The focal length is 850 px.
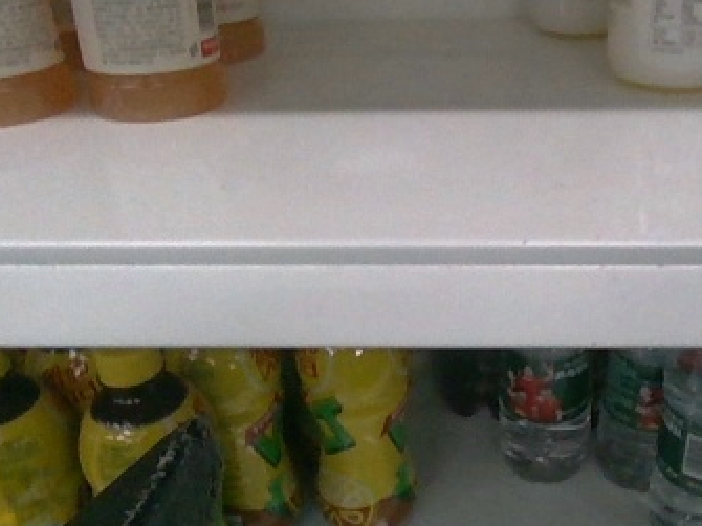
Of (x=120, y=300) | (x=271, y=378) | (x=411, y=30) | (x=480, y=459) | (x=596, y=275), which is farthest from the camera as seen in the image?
(x=480, y=459)

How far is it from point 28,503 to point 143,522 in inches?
16.49

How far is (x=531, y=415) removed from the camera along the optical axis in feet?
1.866

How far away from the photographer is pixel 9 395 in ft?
1.481

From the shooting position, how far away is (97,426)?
44.1 centimetres

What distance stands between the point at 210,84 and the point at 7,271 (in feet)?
0.511

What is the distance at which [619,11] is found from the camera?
1.342 feet

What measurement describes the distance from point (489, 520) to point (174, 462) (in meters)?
0.523

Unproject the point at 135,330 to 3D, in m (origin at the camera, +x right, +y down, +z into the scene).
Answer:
(-0.073, 0.023, 0.305)

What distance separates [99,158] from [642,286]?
0.768ft

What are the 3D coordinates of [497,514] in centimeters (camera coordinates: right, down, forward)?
(10.2, 17.6, 57.9)

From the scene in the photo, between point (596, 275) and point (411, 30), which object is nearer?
point (596, 275)

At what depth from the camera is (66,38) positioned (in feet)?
1.448

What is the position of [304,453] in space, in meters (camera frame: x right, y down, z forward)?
(-0.030, 0.132, 0.591)

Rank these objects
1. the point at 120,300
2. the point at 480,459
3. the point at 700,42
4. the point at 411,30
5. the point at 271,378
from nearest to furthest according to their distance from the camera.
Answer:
the point at 120,300
the point at 700,42
the point at 271,378
the point at 411,30
the point at 480,459

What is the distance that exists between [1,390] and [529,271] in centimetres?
29.5

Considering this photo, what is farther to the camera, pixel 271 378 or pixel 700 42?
pixel 271 378

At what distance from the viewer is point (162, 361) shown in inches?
17.43

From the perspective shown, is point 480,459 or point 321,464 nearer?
point 321,464

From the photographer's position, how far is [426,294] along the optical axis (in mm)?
286

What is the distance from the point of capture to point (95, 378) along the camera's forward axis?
48.2 centimetres

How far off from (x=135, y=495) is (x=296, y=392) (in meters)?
0.469

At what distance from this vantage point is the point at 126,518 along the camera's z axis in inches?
3.25
